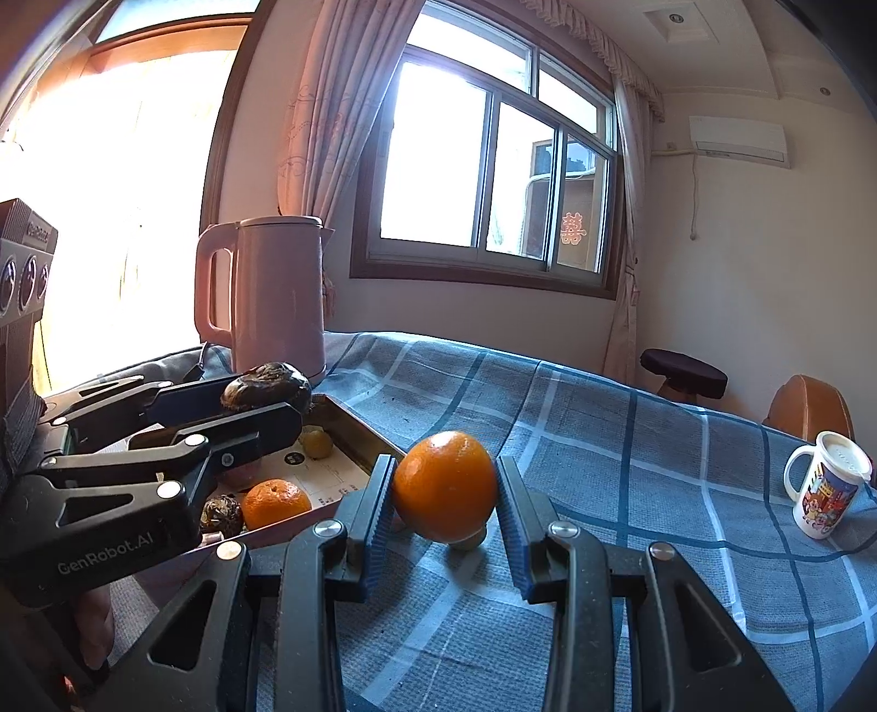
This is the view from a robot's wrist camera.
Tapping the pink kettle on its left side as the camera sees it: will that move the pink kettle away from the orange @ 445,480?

no

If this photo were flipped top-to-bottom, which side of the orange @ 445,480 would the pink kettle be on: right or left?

left

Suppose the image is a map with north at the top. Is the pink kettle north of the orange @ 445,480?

yes

